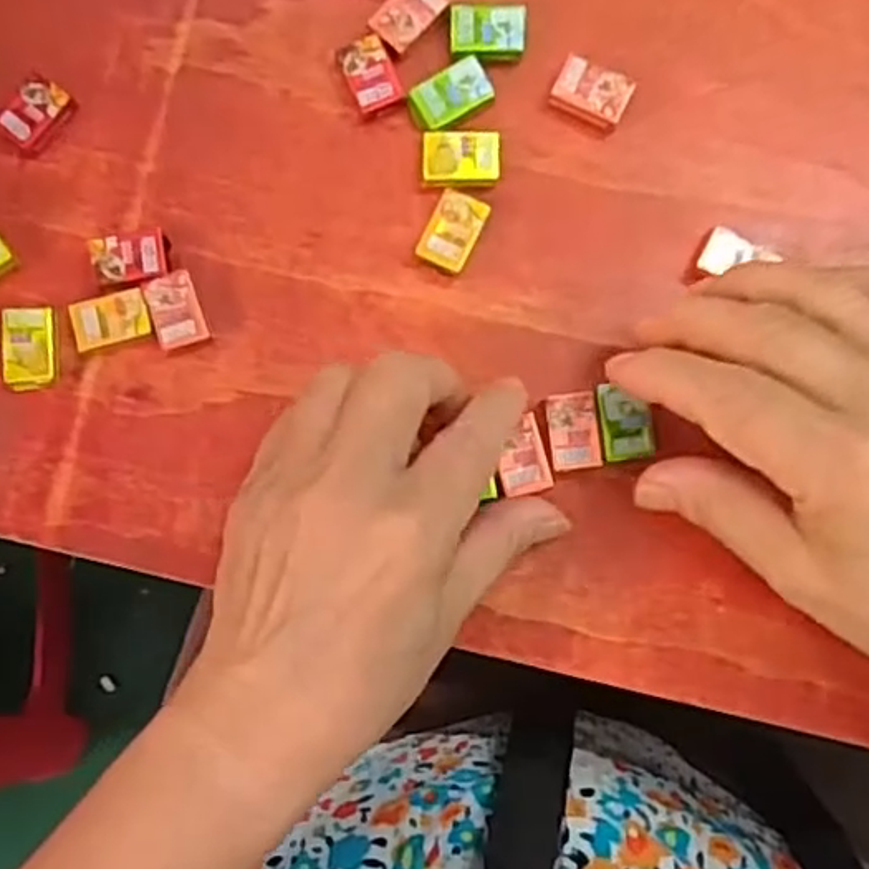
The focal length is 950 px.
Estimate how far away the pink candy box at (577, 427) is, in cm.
31.2
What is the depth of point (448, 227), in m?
0.32
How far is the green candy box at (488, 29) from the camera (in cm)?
32.4
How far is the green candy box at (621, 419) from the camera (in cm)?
31.2
